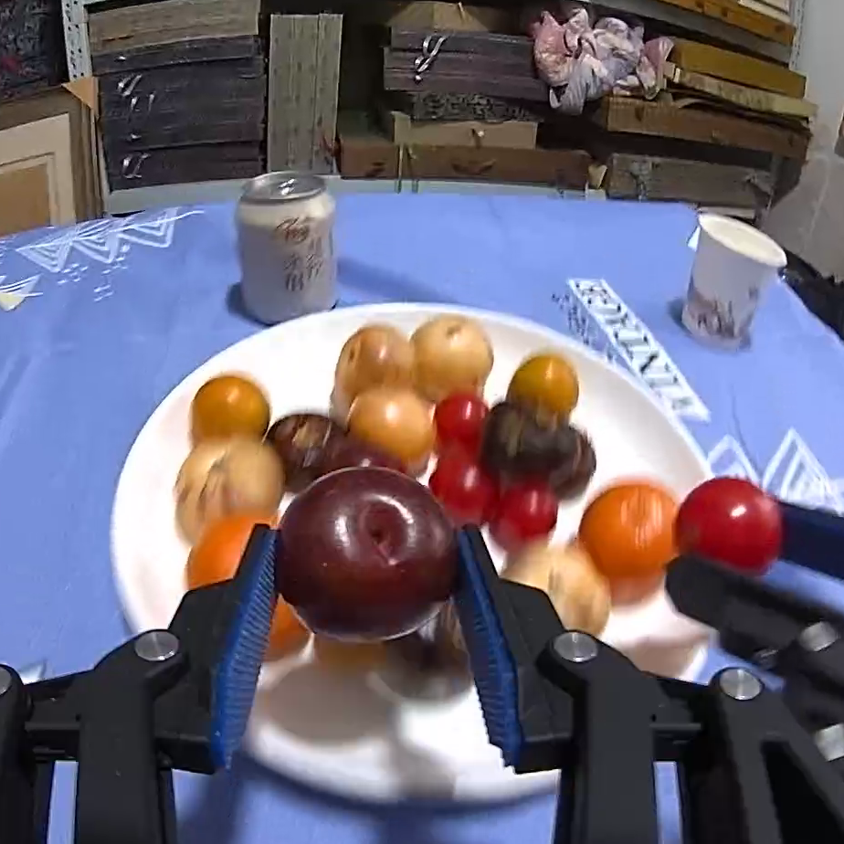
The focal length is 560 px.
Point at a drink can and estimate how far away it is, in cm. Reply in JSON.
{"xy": [286, 249], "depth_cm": 33.3}
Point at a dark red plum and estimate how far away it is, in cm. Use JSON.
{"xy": [373, 587], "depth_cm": 10.4}
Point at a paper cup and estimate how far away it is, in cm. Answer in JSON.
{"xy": [729, 281], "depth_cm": 32.8}
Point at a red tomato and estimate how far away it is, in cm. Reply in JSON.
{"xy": [729, 519], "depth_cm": 11.6}
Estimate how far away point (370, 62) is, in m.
1.17
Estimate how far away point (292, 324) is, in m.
0.30
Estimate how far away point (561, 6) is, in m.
1.05
